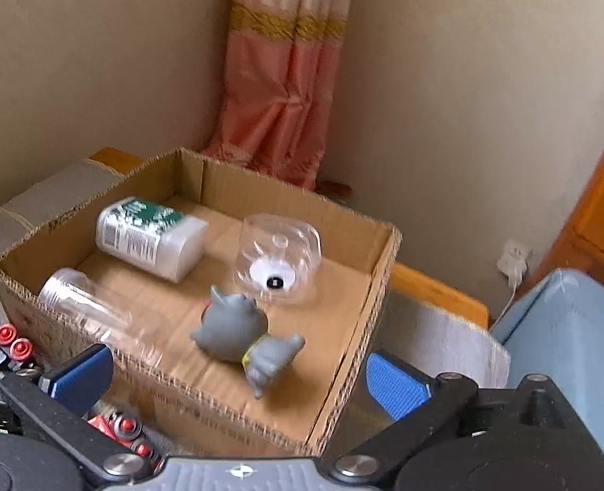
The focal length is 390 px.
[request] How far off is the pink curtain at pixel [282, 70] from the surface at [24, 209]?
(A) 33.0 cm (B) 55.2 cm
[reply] (B) 55.2 cm
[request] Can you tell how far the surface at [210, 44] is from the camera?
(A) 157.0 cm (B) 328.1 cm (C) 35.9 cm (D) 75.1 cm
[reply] (D) 75.1 cm
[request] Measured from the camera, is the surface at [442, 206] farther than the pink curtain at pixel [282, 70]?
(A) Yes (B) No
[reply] (A) Yes
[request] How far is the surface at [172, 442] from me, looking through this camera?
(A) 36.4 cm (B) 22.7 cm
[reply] (B) 22.7 cm
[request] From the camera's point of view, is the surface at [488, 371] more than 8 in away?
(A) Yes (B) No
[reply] (A) Yes
